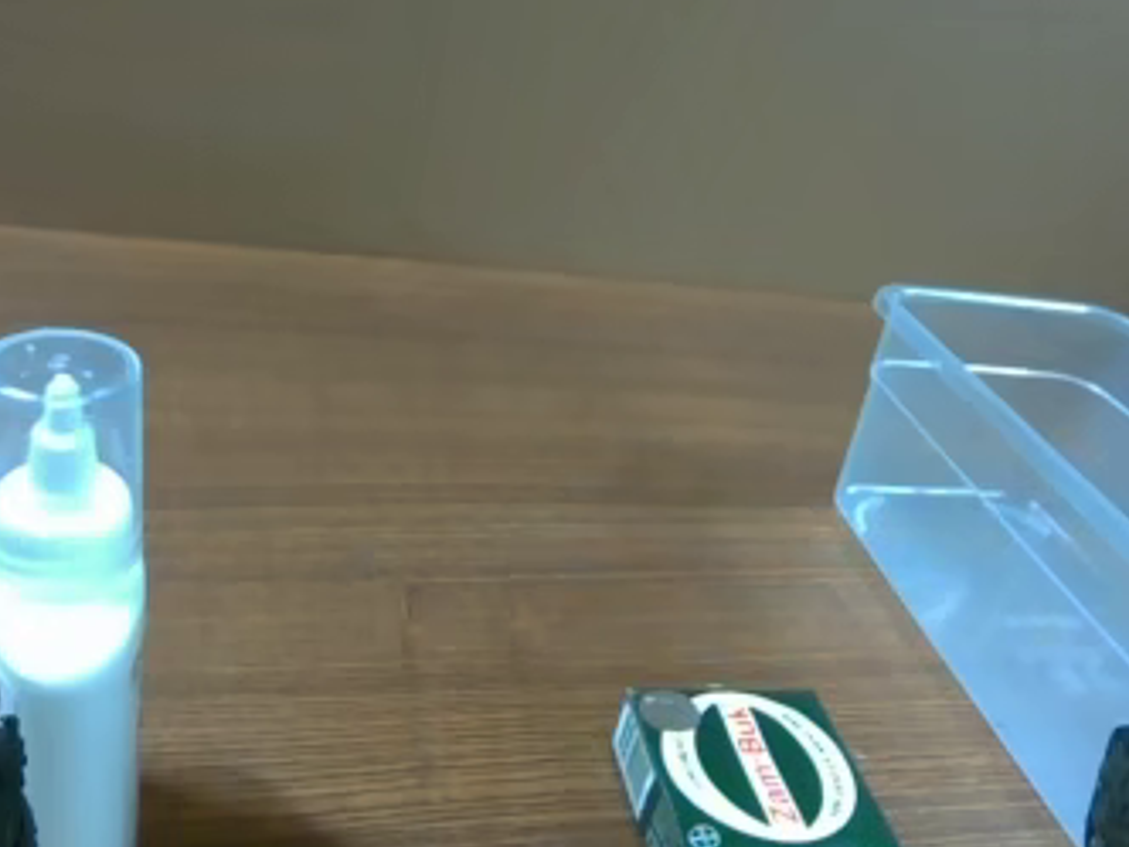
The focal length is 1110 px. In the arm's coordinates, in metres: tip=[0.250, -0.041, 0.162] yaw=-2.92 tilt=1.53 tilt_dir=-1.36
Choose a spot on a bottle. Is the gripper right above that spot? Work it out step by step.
Bottle: pixel (62, 579)
Where the gripper would land: below the picture
Error right in the picture ≈ -0.079 m
Error up in the picture ≈ 0.091 m
Picture right, in the arm's axes = (cos(yaw), sin(yaw)) = (cos(-2.92), sin(-2.92)) = (-0.976, -0.220)
Picture up, in the arm's axes = (-sin(yaw), cos(yaw)) = (0.220, -0.976)
Move = error right × picture right + error up × picture up = -0.079 × (-0.976, -0.220) + 0.091 × (0.220, -0.976) = (0.097, -0.071) m
New position = tip + move = (0.250, -0.041) + (0.097, -0.071) = (0.347, -0.112) m
Length of the move = √(0.097² + (-0.071)²) = 0.120 m
Lined up (within 0.02 m)? 0.120 ≥ 0.02, so no
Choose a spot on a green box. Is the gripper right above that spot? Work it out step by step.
Green box: pixel (756, 814)
Where the gripper would land: below the picture
Error right in the picture ≈ 0.082 m
Error up in the picture ≈ 0.135 m
Picture right, in the arm's axes = (cos(yaw), sin(yaw)) = (cos(-2.92), sin(-2.92)) = (-0.976, -0.220)
Picture up, in the arm's axes = (-sin(yaw), cos(yaw)) = (0.220, -0.976)
Move = error right × picture right + error up × picture up = 0.082 × (-0.976, -0.220) + 0.135 × (0.220, -0.976) = (-0.050, -0.150) m
New position = tip + move = (0.250, -0.041) + (-0.050, -0.150) = (0.200, -0.191) m
Length of the move = √((-0.050)² + (-0.150)²) = 0.158 m
Lined up (within 0.02 m)? 0.158 ≥ 0.02, so no
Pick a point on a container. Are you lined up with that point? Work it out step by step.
Container: pixel (1127, 593)
Where the gripper would land: below the picture
Error right in the picture ≈ 0.188 m
Error up in the picture ≈ 0.188 m
Picture right, in the arm's axes = (cos(yaw), sin(yaw)) = (cos(-2.92), sin(-2.92)) = (-0.976, -0.220)
Picture up, in the arm's axes = (-sin(yaw), cos(yaw)) = (0.220, -0.976)
Move = error right × picture right + error up × picture up = 0.188 × (-0.976, -0.220) + 0.188 × (0.220, -0.976) = (-0.142, -0.225) m
New position = tip + move = (0.250, -0.041) + (-0.142, -0.225) = (0.108, -0.266) m
Length of the move = √((-0.142)² + (-0.225)²) = 0.266 m
Lined up (within 0.02 m)? 0.266 ≥ 0.02, so no
